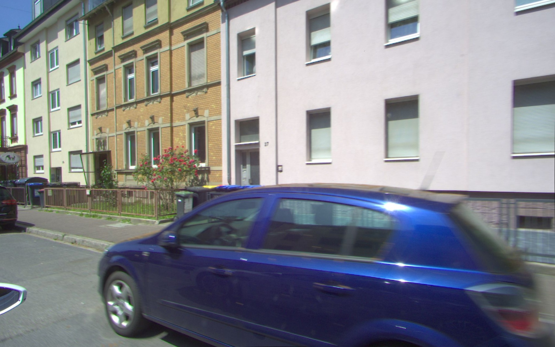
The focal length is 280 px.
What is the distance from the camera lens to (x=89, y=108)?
17.2 m

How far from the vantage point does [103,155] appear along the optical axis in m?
16.7

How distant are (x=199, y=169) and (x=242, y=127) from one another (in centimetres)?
262

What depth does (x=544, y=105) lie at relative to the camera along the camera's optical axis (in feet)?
20.8

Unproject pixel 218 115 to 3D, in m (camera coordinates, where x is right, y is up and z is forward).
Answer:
(-2.38, 2.46, 11.47)

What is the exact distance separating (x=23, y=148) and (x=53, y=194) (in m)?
15.1

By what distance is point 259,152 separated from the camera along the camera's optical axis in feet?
35.0

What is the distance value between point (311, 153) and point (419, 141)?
10.7 feet

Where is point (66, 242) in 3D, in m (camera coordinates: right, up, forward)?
(-5.33, -1.55, 7.17)

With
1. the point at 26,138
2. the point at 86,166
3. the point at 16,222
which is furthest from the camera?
the point at 26,138

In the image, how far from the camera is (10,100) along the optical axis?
24607 millimetres

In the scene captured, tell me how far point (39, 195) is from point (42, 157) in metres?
9.64

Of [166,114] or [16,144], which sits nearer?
[166,114]

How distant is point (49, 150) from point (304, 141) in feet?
68.2

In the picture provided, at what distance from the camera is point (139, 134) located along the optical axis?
14246 millimetres

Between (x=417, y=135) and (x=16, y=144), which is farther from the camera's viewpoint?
(x=16, y=144)

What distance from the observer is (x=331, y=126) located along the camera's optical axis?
9.14 m

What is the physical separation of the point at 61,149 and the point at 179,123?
13.1 m

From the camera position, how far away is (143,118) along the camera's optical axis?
1406 cm

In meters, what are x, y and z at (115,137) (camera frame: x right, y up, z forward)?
(-8.99, 2.22, 15.70)

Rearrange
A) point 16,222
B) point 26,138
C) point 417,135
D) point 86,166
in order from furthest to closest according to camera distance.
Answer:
point 26,138 > point 86,166 > point 16,222 > point 417,135

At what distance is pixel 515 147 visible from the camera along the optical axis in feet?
21.8

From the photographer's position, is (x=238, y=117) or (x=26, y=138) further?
(x=26, y=138)
